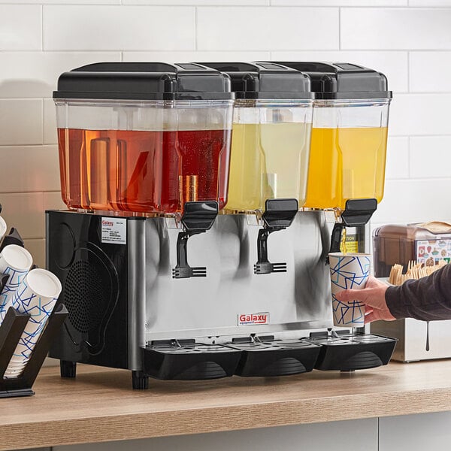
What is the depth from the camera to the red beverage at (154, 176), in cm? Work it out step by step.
Edge pixels: (59, 171), (228, 172)
Actual size across the view ~ 34.9 cm
Size in pixels = sqrt((228 - 59)**2 + (172 - 171)**2) = 169 px
Focal length ~ 1940 px
Depth = focal length * actual size / size in pixels = 1940 * 34.9 / 169 = 400.6 cm
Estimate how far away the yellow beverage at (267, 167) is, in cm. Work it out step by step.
Edge pixels: (261, 124), (261, 210)
Actual size across the view ~ 18.3 cm
Size in pixels = 210 - 124 = 86 px
Depth = focal length * actual size / size in pixels = 1940 * 18.3 / 86 = 412.8 cm
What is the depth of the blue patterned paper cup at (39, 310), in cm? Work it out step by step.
Edge pixels: (52, 273), (4, 377)
Actual size across the view ~ 23.5 cm
Size in pixels = sqrt((52 - 4)**2 + (377 - 273)**2) = 115 px
Depth = focal length * actual size / size in pixels = 1940 * 23.5 / 115 = 396.4 cm
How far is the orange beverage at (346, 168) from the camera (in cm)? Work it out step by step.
Edge pixels: (308, 168), (385, 168)
Actual size across the view ~ 16.6 cm
Size in pixels = 385 - 308 = 77 px
Depth = focal length * actual size / size in pixels = 1940 * 16.6 / 77 = 418.2 cm
